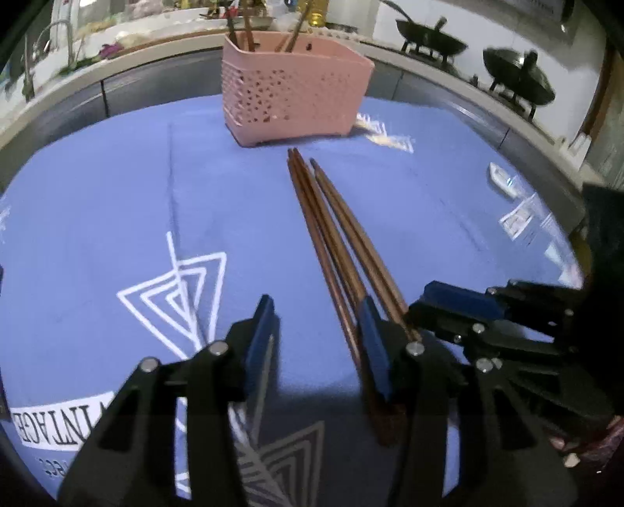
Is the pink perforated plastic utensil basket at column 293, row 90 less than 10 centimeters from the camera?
No

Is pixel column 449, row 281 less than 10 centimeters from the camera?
No

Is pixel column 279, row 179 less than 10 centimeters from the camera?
No

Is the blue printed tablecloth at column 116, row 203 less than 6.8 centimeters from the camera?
No

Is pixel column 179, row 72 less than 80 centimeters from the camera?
Yes

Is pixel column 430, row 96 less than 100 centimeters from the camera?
Yes

